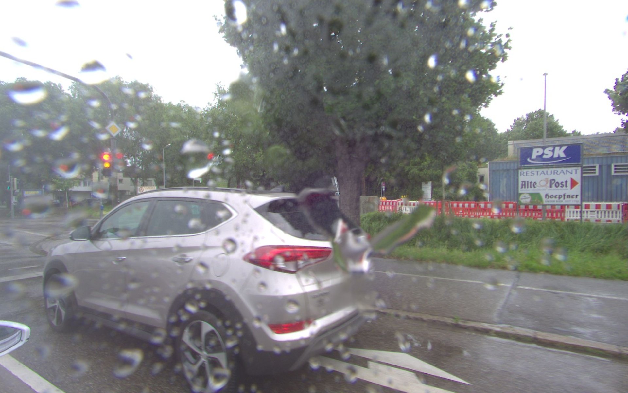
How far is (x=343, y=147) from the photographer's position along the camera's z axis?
8.49 metres

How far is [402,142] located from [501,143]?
214 ft

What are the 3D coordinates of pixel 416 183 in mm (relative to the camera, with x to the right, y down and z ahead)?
(10835, -1873, 33930)

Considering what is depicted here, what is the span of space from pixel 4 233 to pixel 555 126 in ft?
206

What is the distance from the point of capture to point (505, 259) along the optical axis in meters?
7.10

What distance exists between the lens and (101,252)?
3.34 metres

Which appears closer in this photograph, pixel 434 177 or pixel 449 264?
pixel 449 264

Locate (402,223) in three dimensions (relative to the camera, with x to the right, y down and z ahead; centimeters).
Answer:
(406, 93, 1479)

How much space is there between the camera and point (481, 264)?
6.86 metres

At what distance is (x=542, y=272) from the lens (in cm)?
630

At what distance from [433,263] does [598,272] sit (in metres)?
2.90

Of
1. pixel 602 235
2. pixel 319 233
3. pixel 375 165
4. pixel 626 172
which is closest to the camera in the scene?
pixel 319 233

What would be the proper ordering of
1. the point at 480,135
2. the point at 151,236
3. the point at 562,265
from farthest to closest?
the point at 480,135 → the point at 562,265 → the point at 151,236

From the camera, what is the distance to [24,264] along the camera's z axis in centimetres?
825

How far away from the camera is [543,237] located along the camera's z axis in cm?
1160

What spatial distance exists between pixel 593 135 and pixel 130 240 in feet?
110

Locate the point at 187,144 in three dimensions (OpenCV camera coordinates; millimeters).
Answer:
(-17121, -7461, 43346)

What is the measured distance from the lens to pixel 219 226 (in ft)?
8.41

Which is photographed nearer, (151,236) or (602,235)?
(151,236)

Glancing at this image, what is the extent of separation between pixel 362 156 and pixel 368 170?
195 cm

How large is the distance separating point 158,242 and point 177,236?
0.25 metres

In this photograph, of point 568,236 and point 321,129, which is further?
point 568,236

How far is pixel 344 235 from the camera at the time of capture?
2.73 m
